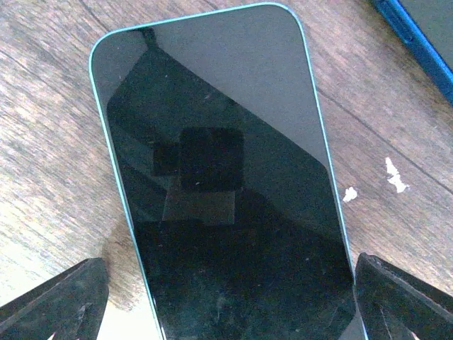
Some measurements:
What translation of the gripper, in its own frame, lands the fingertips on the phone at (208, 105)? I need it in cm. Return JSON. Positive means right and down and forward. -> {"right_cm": -0.8, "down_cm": -5.3, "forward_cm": 2.2}
